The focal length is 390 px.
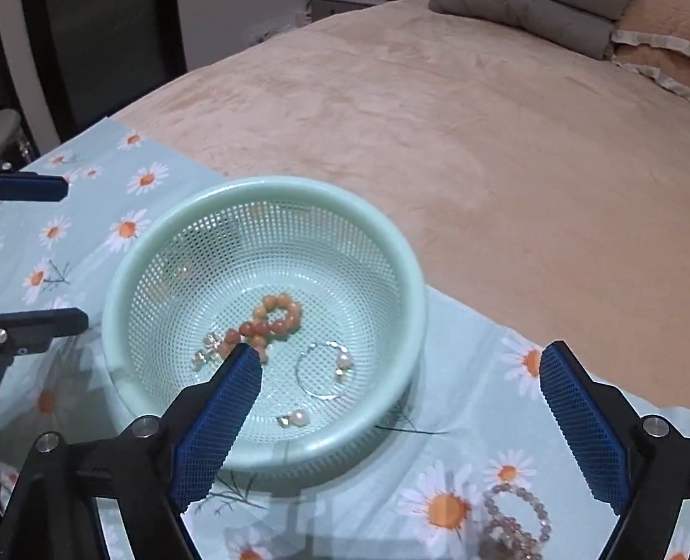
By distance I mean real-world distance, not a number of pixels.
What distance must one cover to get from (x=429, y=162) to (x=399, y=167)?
39 millimetres

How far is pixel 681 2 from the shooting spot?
573 mm

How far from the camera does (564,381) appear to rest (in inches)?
3.56

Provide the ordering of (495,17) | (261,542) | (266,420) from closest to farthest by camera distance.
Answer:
(261,542), (266,420), (495,17)

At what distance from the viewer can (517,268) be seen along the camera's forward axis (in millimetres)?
333

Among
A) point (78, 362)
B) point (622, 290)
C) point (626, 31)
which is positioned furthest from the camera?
point (626, 31)

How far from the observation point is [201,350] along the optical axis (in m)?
0.284

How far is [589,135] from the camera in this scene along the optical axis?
49.6 cm

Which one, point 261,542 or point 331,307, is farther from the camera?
point 331,307

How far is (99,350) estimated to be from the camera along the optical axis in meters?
0.291

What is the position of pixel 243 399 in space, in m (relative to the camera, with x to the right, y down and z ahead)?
(-0.030, 0.035, 0.107)

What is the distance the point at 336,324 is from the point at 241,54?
0.710m

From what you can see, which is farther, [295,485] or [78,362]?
[78,362]

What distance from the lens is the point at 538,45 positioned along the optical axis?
0.813m

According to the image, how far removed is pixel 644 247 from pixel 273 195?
397 millimetres

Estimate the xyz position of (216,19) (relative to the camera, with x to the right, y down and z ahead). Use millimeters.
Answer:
(-671, -1222, 1494)

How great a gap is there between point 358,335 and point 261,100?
17.67 inches

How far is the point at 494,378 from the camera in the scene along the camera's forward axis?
27.1 cm

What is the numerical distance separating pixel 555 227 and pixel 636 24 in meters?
0.953

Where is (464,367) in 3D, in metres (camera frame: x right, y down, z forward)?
(0.088, 0.068, 0.279)

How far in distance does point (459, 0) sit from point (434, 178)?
94.3 centimetres

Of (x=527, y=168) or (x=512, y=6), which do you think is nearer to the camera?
(x=527, y=168)

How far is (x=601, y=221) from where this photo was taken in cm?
37.1
